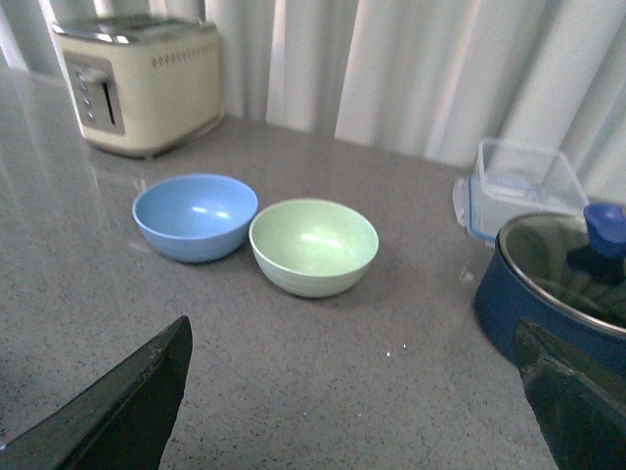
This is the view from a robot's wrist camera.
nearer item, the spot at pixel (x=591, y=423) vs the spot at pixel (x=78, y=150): the spot at pixel (x=591, y=423)
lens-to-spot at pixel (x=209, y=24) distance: 67 centimetres
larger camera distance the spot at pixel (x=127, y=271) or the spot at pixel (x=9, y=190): the spot at pixel (x=9, y=190)
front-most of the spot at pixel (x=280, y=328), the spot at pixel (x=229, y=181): the spot at pixel (x=280, y=328)
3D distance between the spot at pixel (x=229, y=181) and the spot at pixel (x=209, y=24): 36 centimetres
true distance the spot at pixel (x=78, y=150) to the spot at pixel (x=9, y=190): 14 centimetres
